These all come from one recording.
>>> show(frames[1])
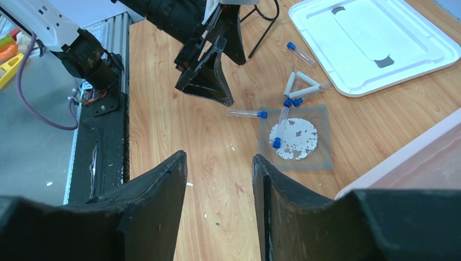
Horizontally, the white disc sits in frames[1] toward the right.
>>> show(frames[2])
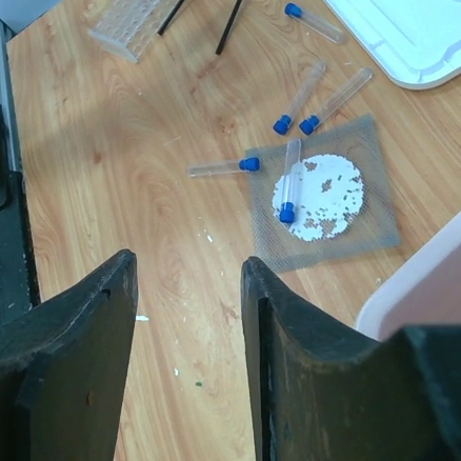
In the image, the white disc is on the right.
